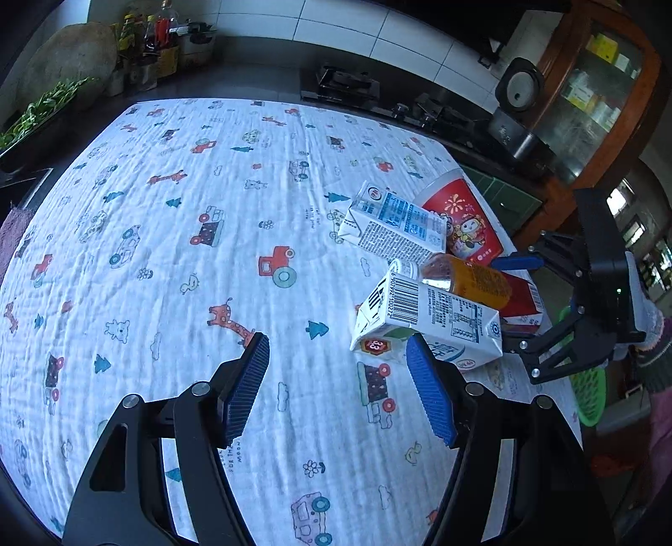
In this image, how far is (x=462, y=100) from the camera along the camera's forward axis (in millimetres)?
976

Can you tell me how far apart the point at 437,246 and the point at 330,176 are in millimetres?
176

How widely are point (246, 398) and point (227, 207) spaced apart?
222 mm

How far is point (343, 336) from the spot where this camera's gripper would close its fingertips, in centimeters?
8.0

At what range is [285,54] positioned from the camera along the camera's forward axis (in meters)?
0.745

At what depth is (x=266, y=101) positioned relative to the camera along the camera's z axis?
45.8 cm

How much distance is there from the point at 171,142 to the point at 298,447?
41.8 cm

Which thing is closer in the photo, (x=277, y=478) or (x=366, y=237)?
(x=277, y=478)

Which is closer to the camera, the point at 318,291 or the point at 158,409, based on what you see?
the point at 158,409

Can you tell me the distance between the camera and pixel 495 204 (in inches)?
34.76

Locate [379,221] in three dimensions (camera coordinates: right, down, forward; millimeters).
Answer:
(40, -47, 243)

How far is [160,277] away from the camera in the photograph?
18.8cm

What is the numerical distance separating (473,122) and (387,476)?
111.7cm

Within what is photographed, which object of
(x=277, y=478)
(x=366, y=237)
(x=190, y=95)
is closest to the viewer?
(x=277, y=478)

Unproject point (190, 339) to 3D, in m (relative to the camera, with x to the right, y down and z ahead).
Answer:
(-0.112, 0.052, 0.169)

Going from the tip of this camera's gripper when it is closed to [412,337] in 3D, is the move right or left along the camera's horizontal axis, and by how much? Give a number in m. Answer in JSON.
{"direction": "right", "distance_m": 0.034}

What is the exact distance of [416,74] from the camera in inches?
34.56

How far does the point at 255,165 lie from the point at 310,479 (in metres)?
0.343

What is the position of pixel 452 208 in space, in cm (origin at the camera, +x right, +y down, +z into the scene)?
(13.2, -7.2, 27.3)

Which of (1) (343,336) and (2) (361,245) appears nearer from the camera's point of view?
(1) (343,336)

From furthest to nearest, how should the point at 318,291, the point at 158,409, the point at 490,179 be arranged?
1. the point at 490,179
2. the point at 318,291
3. the point at 158,409

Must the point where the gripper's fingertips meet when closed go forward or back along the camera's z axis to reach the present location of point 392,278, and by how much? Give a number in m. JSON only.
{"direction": "forward", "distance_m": 0.041}

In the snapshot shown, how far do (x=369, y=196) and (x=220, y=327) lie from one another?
0.622 ft

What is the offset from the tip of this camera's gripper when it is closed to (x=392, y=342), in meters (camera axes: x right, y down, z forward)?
(0.039, 0.017, 0.049)

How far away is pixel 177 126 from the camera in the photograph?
330mm

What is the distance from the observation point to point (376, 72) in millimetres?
861

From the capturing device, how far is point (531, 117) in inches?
35.22
